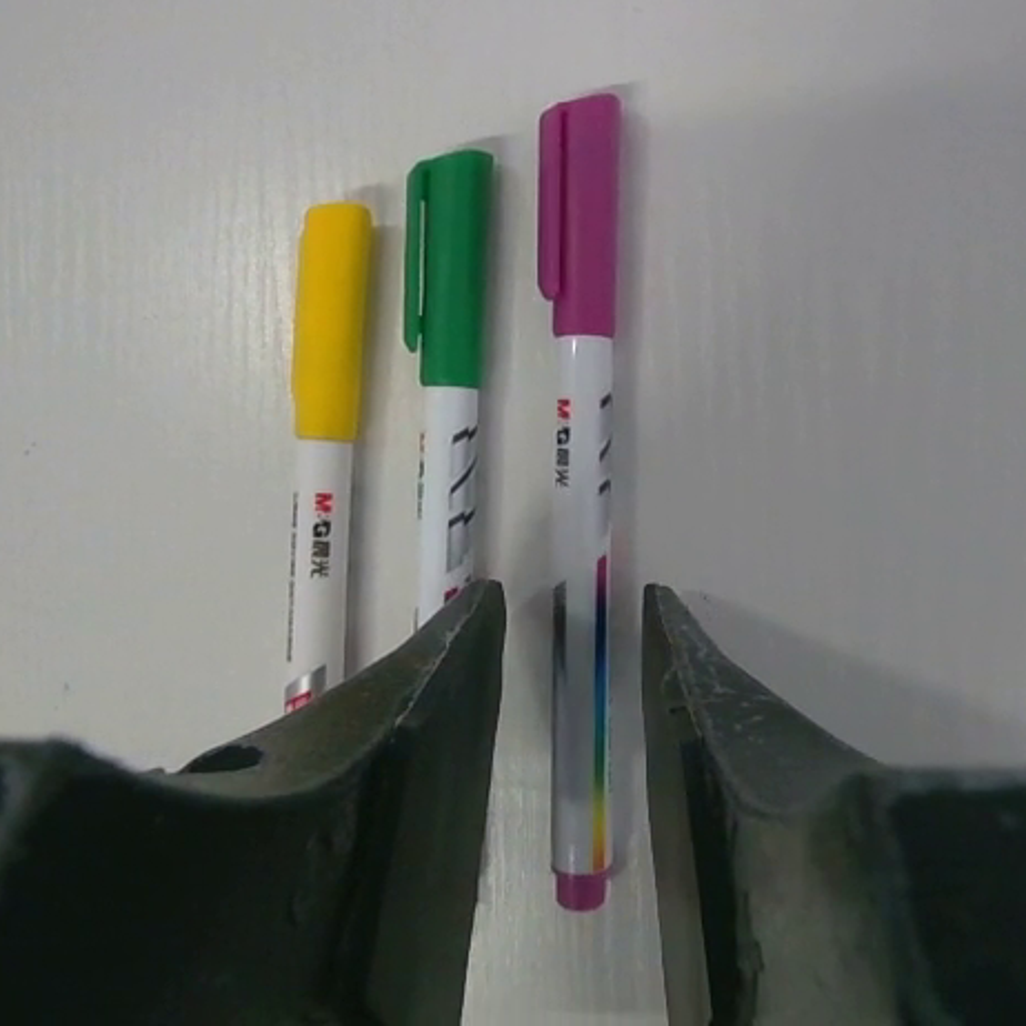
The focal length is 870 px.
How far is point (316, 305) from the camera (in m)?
0.153
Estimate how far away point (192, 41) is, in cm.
16.5
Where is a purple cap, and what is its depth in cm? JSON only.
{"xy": [578, 172], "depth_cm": 14.5}
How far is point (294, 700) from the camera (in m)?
0.156
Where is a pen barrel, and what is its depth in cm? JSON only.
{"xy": [449, 420], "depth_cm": 15.1}
